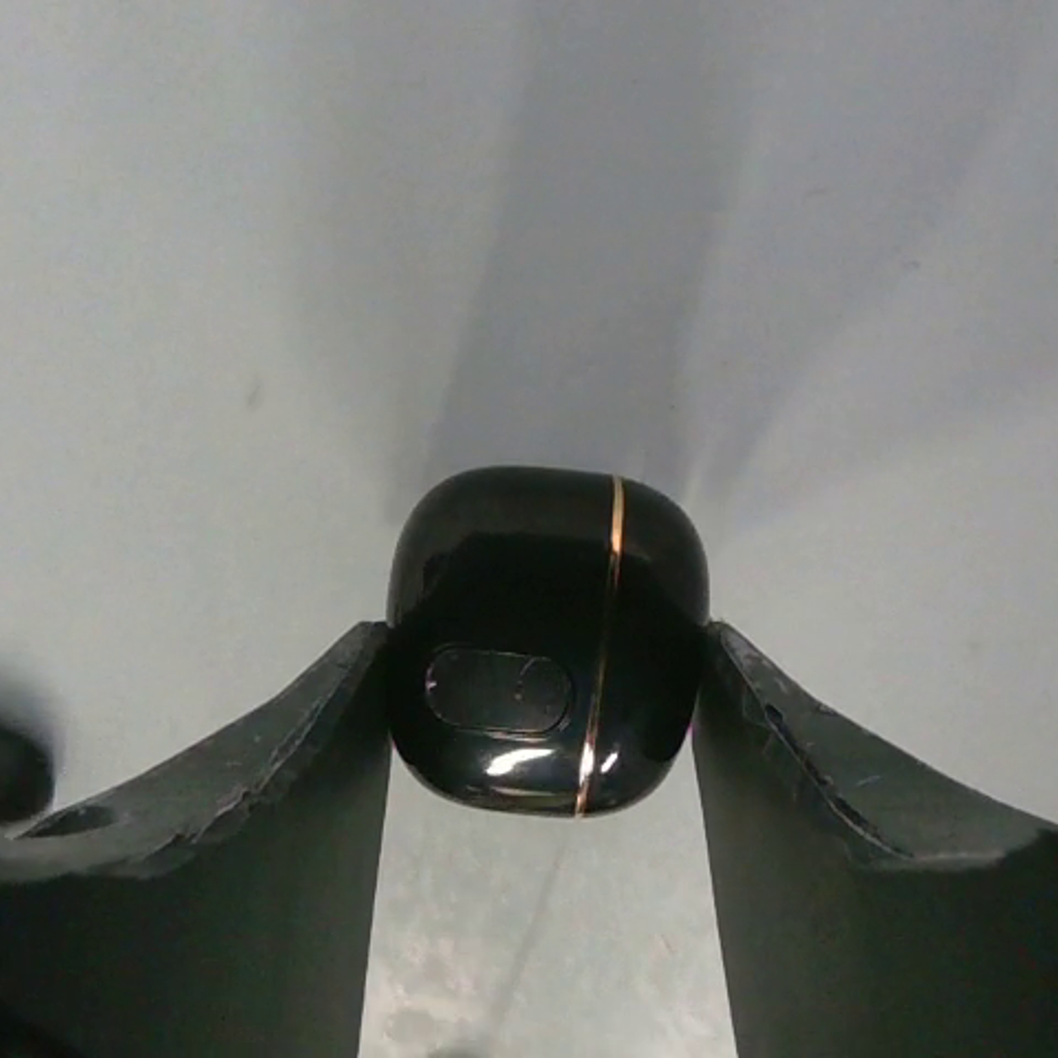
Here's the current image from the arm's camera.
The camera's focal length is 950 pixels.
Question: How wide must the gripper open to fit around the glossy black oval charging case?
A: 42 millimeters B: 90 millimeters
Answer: A

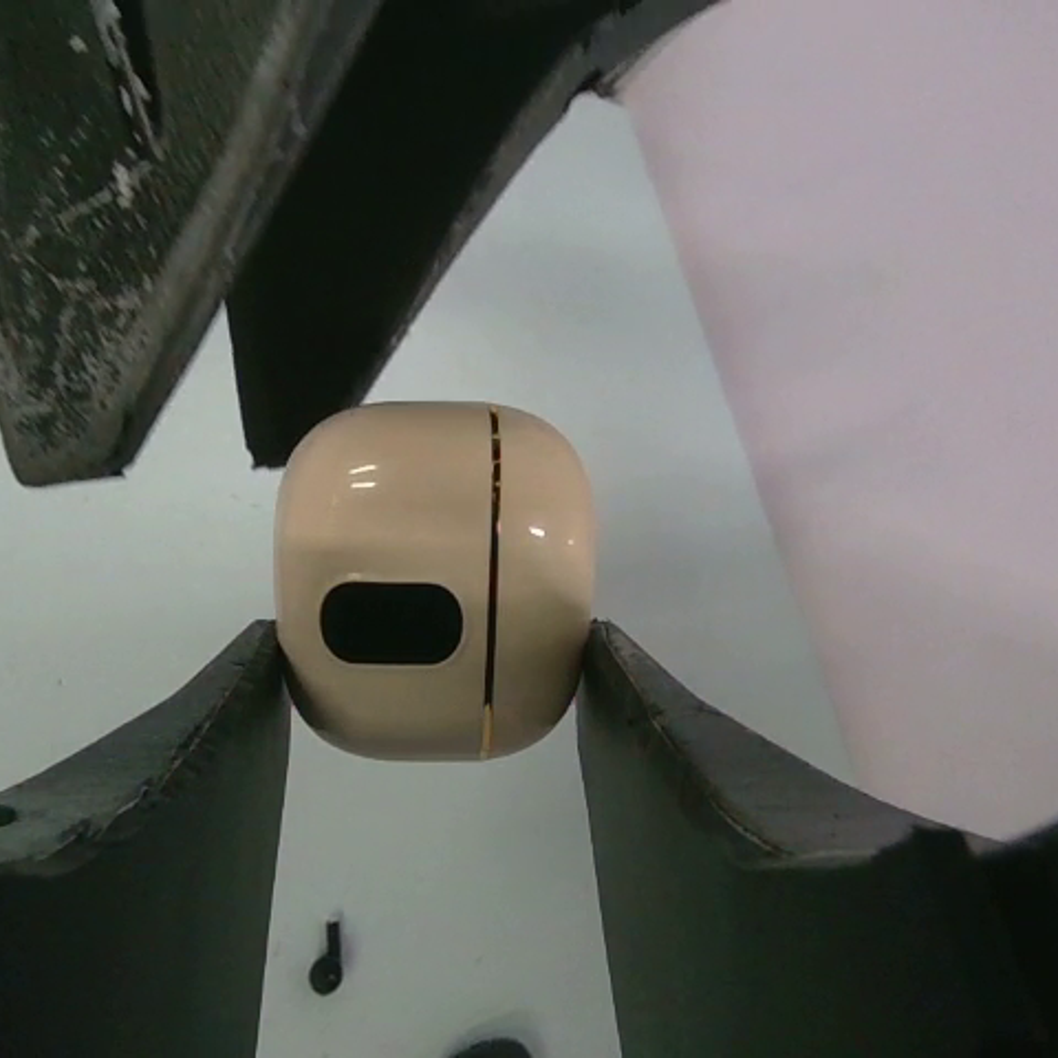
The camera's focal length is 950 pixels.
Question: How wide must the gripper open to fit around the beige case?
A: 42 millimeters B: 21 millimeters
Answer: A

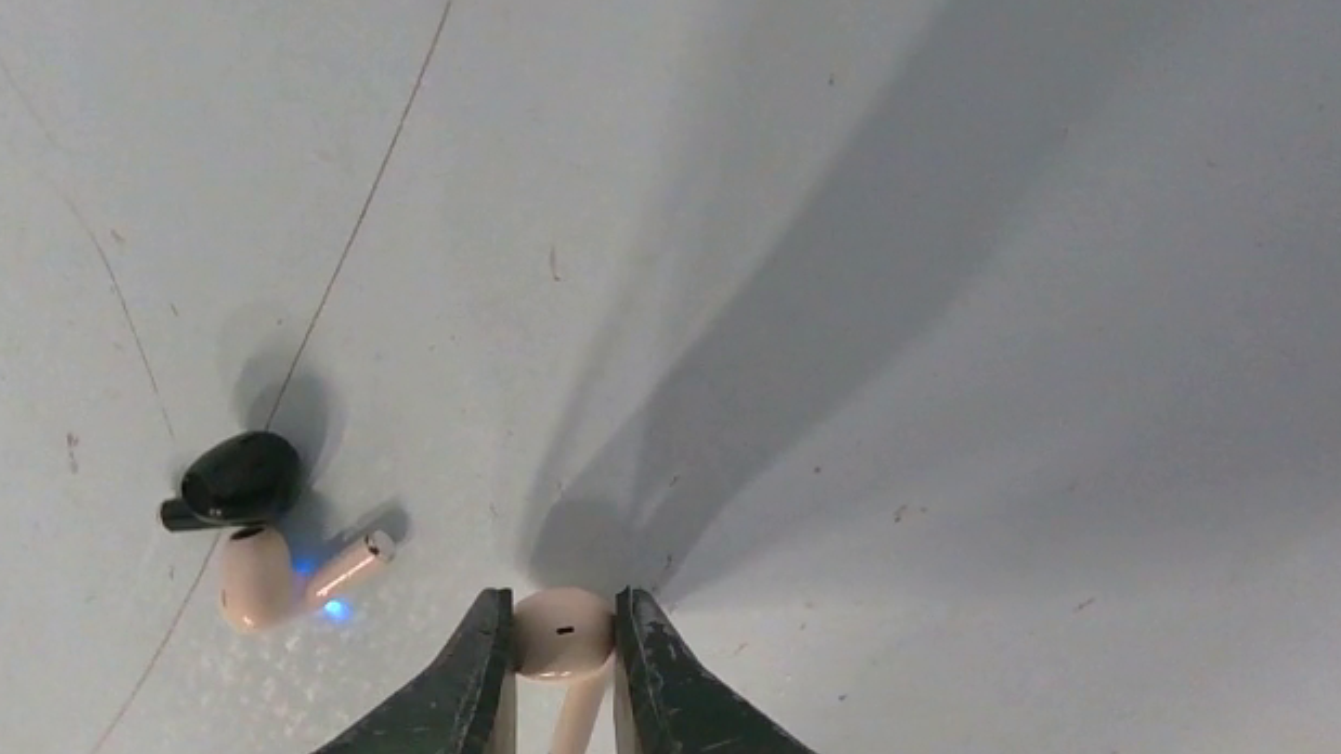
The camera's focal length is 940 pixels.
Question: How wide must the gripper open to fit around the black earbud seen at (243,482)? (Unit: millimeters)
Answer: 18 millimeters

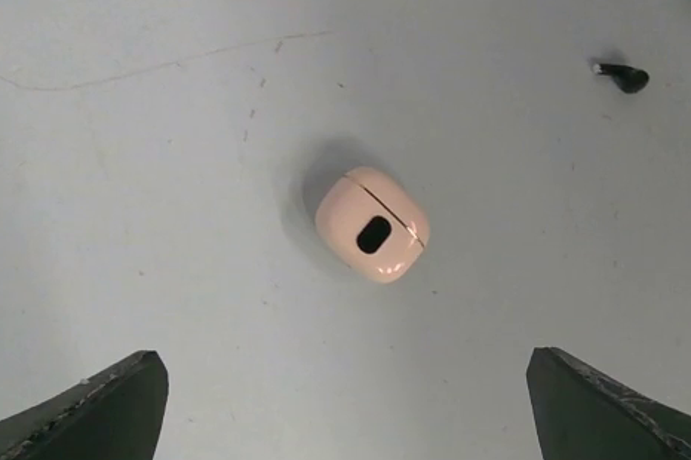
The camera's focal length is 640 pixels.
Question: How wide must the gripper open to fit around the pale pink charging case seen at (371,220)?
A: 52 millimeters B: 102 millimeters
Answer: A

